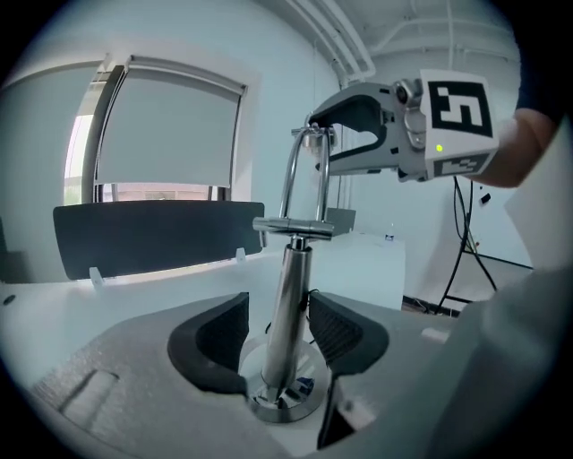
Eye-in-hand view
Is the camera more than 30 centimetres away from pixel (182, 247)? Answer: Yes
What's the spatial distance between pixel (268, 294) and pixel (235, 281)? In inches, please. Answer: Roughly 5 inches.
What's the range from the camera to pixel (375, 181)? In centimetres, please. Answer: Estimated at 132 centimetres.
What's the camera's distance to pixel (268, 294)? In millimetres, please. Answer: I'd estimate 369 millimetres.
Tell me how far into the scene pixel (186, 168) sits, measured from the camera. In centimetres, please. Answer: The camera is 56 centimetres from pixel (186, 168).
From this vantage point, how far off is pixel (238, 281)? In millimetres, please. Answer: It's 420 millimetres away.
